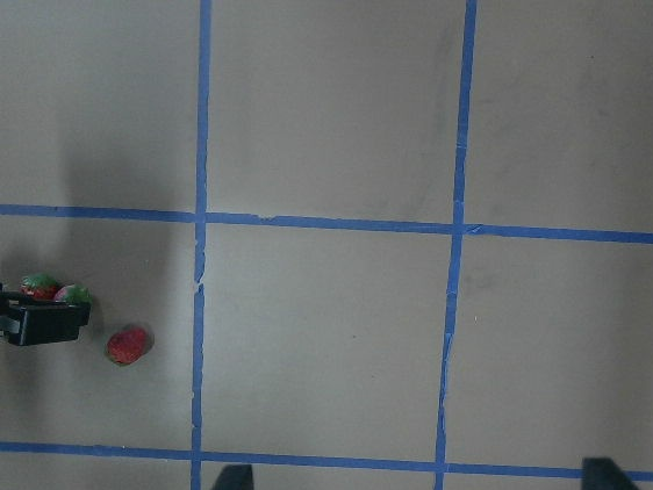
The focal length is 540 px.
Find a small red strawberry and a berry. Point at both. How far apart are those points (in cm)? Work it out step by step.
Small red strawberry: at (128, 345), depth ≈ 50.1 cm
Berry: at (73, 293), depth ≈ 49.7 cm
Offset across the image ≈ 6.9 cm
Depth offset = 50.1 - 49.7 = 0.4 cm
Distance = √(offset across the image² + depth offset²) = √(6.9² + 0.4²) = 6.9 cm
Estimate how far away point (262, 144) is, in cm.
50.5
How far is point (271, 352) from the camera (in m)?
0.528
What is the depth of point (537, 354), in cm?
52.9
